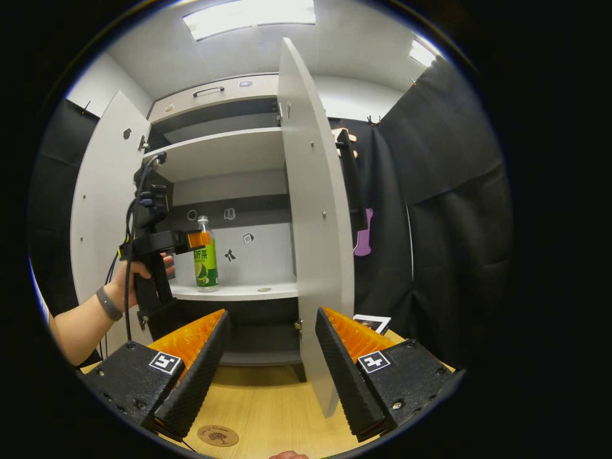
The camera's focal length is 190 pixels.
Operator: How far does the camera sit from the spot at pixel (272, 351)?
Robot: 42.0cm
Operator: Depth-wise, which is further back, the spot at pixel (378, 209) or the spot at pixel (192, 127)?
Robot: the spot at pixel (378, 209)
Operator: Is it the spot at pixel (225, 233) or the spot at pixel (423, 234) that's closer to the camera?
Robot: the spot at pixel (225, 233)
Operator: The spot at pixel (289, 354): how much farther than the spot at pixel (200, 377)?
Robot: 34.8cm
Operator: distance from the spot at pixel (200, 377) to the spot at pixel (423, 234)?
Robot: 117.8cm
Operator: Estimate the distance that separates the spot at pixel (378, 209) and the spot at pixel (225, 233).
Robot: 80.3cm
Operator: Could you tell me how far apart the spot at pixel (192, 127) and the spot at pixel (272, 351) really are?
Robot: 92.3cm
